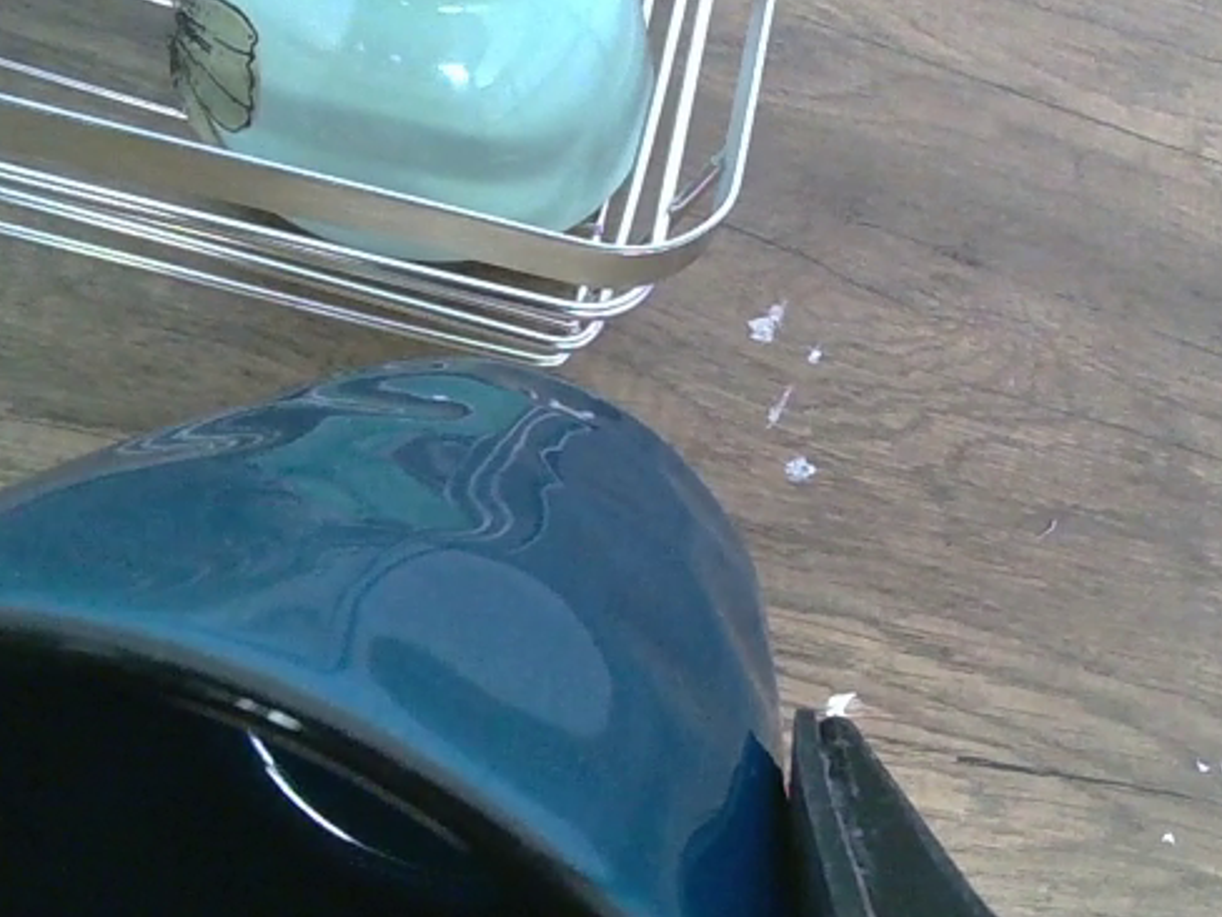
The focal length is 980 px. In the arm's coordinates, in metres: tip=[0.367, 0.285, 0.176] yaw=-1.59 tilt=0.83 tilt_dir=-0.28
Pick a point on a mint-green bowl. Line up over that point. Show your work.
Mint-green bowl: pixel (424, 26)
Spot straight below the gripper: (735, 778)
Offset right in the image: about -0.047 m
Offset up in the image: about 0.146 m
Image right, in the arm's axes = (cos(yaw), sin(yaw)) = (cos(-1.59), sin(-1.59)) = (-0.019, -1.000)
Image up, in the arm's axes = (-sin(yaw), cos(yaw)) = (1.000, -0.019)
Move = offset right * image right + offset up * image up = -0.047 * (-0.019, -1.000) + 0.146 * (1.000, -0.019) = (0.147, 0.044) m
Goal = tip + move = (0.367, 0.285) + (0.147, 0.044) = (0.514, 0.329) m
Distance to move = sqrt(0.147^2 + 0.044^2) = 0.153 m
Lined up before the move (within 0.02 m)? 0.153 >= 0.02, so no
